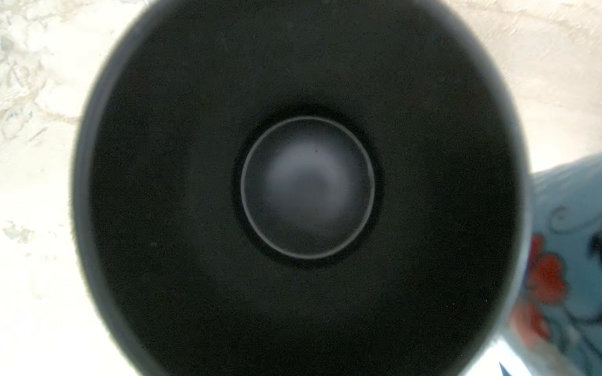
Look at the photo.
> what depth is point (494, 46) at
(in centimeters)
14.4
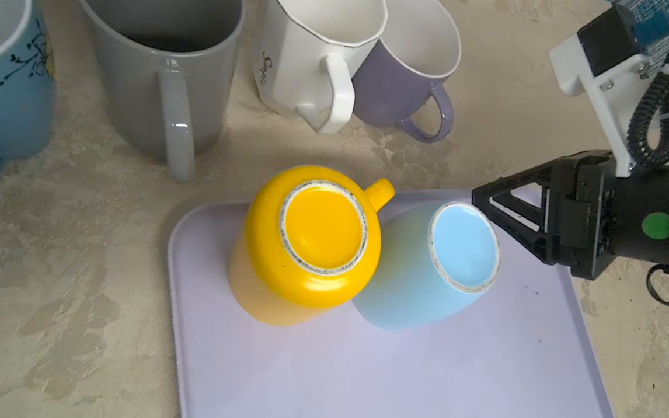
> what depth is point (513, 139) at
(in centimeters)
45.2
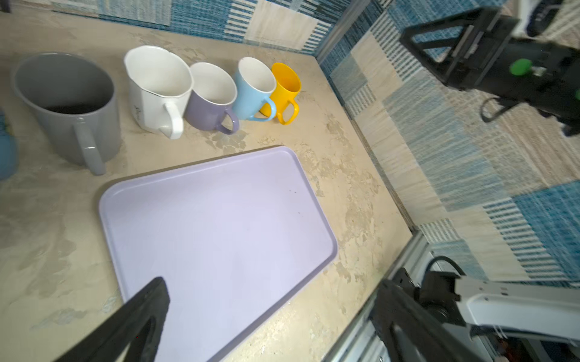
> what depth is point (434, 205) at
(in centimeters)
65.6
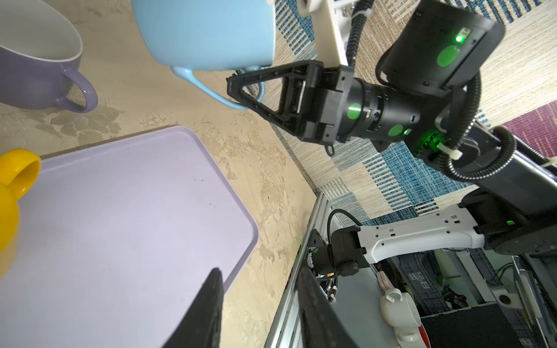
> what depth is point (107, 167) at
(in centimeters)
27.0
